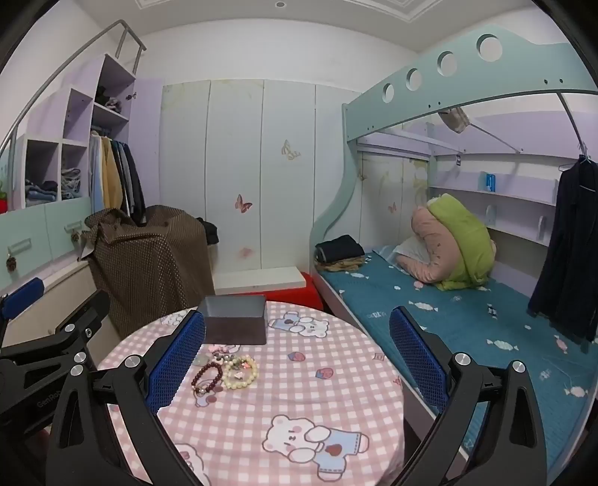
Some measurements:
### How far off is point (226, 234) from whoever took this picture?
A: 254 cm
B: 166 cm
B

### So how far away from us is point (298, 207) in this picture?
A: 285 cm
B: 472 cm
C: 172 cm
C

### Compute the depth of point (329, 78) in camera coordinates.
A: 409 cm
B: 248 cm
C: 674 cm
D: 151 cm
D

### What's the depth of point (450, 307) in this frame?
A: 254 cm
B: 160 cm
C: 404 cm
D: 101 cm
D

